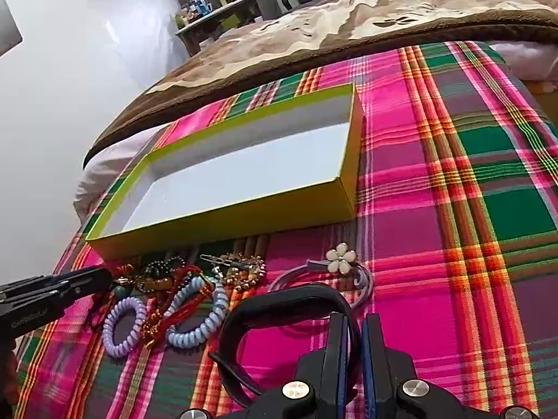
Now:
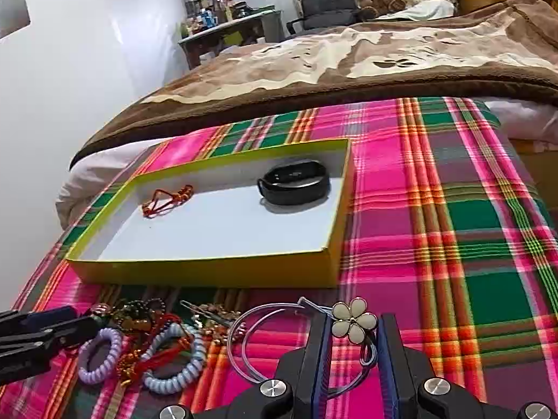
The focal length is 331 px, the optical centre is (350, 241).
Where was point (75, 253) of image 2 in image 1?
[94, 233]
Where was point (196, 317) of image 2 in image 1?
[217, 269]
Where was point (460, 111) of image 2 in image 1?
[462, 52]
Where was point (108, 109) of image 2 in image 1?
[114, 108]
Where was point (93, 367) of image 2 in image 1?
[119, 338]
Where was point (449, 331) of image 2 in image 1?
[473, 249]
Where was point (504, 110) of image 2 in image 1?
[508, 52]
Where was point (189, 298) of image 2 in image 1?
[208, 252]
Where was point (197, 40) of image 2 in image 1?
[194, 28]
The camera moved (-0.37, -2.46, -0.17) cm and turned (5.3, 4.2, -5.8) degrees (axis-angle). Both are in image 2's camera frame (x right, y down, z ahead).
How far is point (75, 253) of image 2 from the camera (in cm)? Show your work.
In image 1: (94, 233)
Lens distortion: too large to triangulate
Depth by eye ≈ 25.0 cm
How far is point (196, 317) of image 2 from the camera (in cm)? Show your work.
In image 1: (217, 269)
Lens distortion: too large to triangulate
Depth by eye ≈ 20.5 cm
